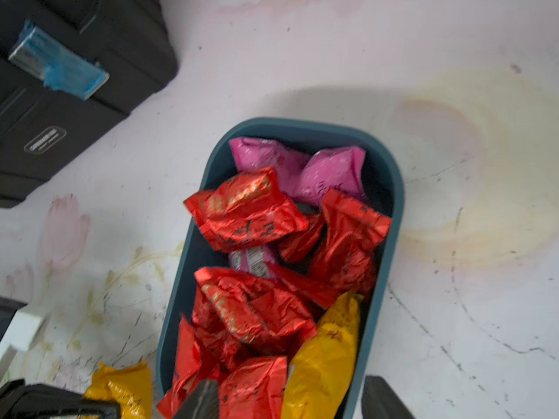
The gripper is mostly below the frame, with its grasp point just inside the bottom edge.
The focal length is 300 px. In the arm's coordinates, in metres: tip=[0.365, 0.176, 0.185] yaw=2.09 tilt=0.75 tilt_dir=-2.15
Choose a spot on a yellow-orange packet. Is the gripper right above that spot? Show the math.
Yellow-orange packet: pixel (322, 364)
Where the gripper would land: (351, 343)
Offset right in the picture ≈ -0.014 m
Offset up in the picture ≈ -0.009 m
Picture right, in the arm's axes = (cos(yaw), sin(yaw)) = (cos(2.09), sin(2.09)) = (-0.496, 0.868)
Picture up, in the arm's axes = (-sin(yaw), cos(yaw)) = (-0.868, -0.496)
Move = offset right × picture right + offset up × picture up = -0.014 × (-0.496, 0.868) + (-0.009) × (-0.868, -0.496) = (0.015, -0.008) m
Target = tip + move = (0.365, 0.176) + (0.015, -0.008) = (0.380, 0.168) m
Length of the move = √(0.015² + (-0.008)²) = 0.017 m
Lined up (within 0.02 m)? 0.017 < 0.02, so yes
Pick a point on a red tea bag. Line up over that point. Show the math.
Red tea bag: pixel (245, 214)
Where the gripper would land: (351, 343)
Offset right in the picture ≈ -0.080 m
Offset up in the picture ≈ 0.086 m
Picture right, in the arm's axes = (cos(yaw), sin(yaw)) = (cos(2.09), sin(2.09)) = (-0.496, 0.868)
Picture up, in the arm's axes = (-sin(yaw), cos(yaw)) = (-0.868, -0.496)
Move = offset right × picture right + offset up × picture up = -0.080 × (-0.496, 0.868) + 0.086 × (-0.868, -0.496) = (-0.035, -0.112) m
Target = tip + move = (0.365, 0.176) + (-0.035, -0.112) = (0.330, 0.064) m
Length of the move = √((-0.035)² + (-0.112)²) = 0.117 m
Lined up already (within 0.02 m)? 0.117 ≥ 0.02, so no
